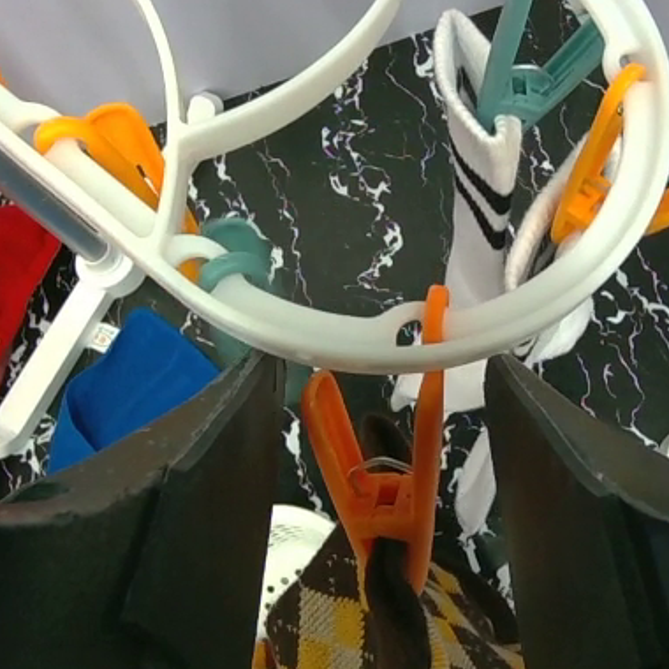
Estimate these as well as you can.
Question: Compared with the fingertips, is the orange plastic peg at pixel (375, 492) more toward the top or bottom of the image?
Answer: bottom

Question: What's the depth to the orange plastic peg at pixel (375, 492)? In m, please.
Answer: approx. 0.156 m

